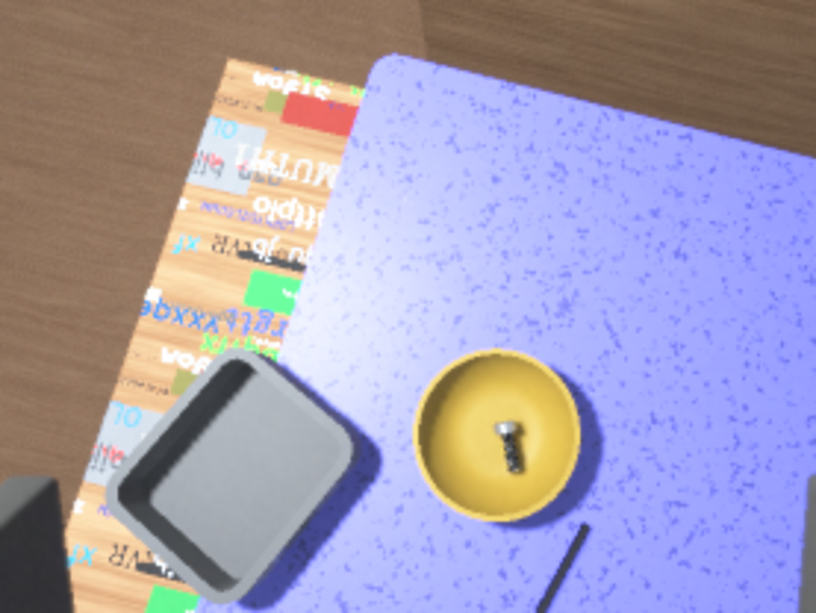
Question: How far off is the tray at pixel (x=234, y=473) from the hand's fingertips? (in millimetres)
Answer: roughly 331 mm

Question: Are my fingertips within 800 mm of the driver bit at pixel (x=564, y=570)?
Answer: yes

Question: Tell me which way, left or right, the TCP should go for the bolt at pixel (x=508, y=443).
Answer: right

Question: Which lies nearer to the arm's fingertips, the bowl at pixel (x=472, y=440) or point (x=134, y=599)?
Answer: the bowl at pixel (x=472, y=440)

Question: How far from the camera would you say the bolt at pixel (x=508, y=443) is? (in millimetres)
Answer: roughly 396 mm

